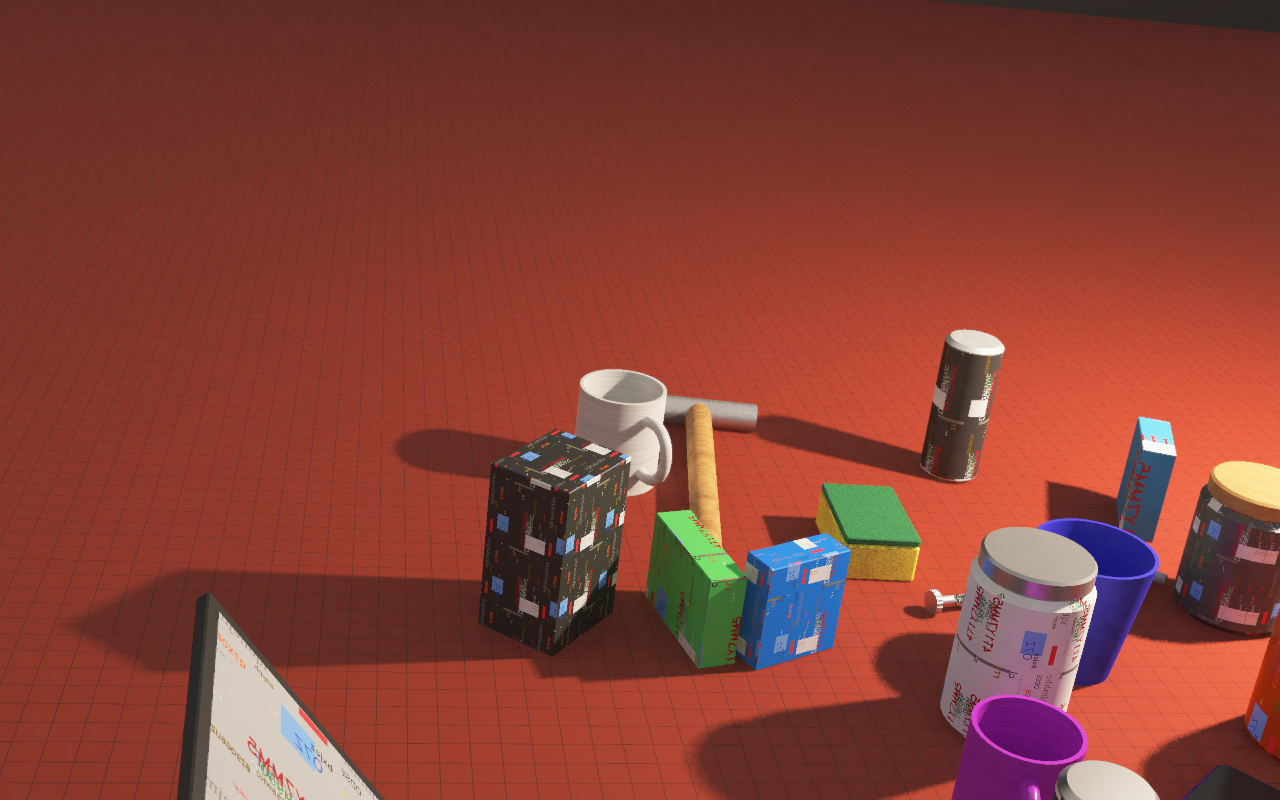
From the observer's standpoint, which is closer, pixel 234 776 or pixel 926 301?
pixel 234 776

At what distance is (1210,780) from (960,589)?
26.7 centimetres

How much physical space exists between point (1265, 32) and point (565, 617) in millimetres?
3913

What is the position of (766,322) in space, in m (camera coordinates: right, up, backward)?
(0.144, 0.088, -1.765)

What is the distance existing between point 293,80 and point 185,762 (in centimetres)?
204.6

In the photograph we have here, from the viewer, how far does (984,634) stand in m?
1.023

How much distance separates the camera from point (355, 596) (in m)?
1.139

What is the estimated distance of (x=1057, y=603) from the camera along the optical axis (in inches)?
39.44

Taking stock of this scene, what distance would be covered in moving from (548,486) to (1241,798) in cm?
50.0

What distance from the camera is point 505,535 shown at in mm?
1084

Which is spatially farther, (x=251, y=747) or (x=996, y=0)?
(x=996, y=0)

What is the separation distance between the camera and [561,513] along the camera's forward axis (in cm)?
105.1

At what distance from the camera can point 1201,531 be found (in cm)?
122.7

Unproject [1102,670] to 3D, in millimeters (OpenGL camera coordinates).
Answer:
(337, -197, -1135)

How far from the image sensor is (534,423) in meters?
1.447

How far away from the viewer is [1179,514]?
142.3 centimetres

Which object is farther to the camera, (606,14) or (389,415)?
(606,14)
